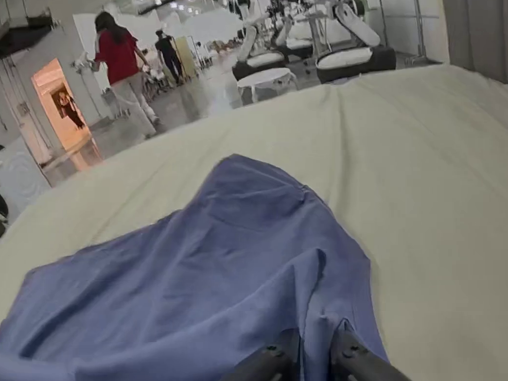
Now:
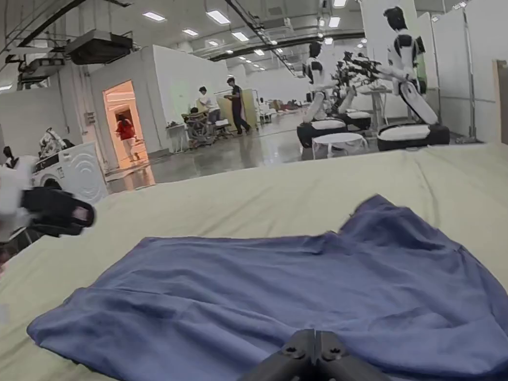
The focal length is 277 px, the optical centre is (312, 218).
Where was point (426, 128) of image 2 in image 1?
[368, 50]
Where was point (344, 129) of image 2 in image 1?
[280, 63]
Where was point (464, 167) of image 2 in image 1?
[397, 98]
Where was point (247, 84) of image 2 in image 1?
[181, 32]
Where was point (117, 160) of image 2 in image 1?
[60, 141]
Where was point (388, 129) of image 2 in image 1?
[326, 57]
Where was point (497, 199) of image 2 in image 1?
[433, 144]
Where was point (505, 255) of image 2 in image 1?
[431, 250]
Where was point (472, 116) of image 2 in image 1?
[420, 34]
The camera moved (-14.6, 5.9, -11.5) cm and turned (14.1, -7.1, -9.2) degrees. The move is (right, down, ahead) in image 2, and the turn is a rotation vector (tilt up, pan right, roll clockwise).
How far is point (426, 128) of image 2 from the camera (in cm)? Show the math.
Match in image 1: (368, 50)
Lens distortion: too large to triangulate
Estimated depth ~ 238.5 cm
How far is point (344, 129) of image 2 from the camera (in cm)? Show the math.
Match in image 1: (280, 63)
Lens distortion: too large to triangulate
Estimated depth ~ 388.9 cm
